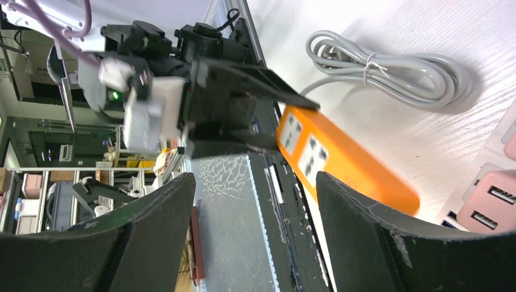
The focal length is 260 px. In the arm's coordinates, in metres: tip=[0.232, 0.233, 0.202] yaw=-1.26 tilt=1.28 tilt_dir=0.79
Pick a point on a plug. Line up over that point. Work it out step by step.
Plug: pixel (486, 215)
Spot straight below the gripper: (423, 177)
Gap right in the image ≈ 0.068 m
Gap up in the image ≈ -0.024 m
Image right, in the arm's axes = (cos(yaw), sin(yaw)) = (cos(-1.26), sin(-1.26)) = (0.306, -0.952)
Image up, in the arm's axes = (-sin(yaw), cos(yaw)) = (0.952, 0.306)
Move = gap right * image right + gap up * image up = 0.068 * (0.306, -0.952) + (-0.024) * (0.952, 0.306) = (-0.002, -0.072) m
New position = tip + move = (0.232, 0.233) + (-0.002, -0.072) = (0.230, 0.161) m
Distance to move = sqrt((-0.002)^2 + (-0.072)^2) = 0.072 m
Lined up to begin with (within 0.02 m)? 0.072 >= 0.02, so no
